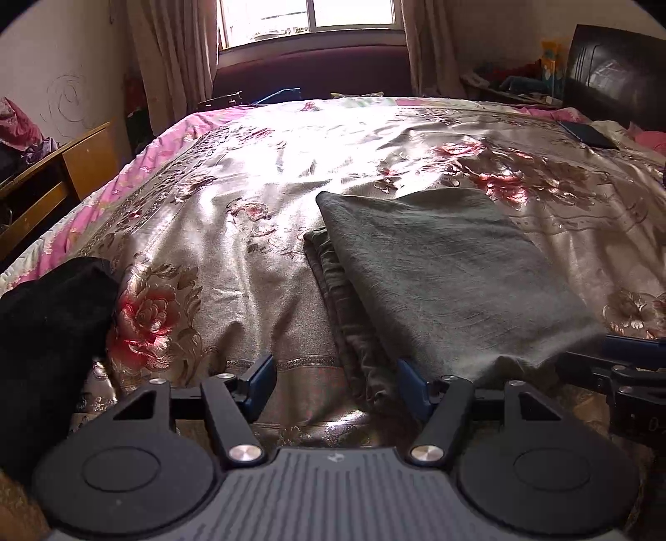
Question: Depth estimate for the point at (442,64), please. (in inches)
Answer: 62.2

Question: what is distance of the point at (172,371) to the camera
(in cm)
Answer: 20.5

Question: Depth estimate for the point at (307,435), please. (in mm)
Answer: 166

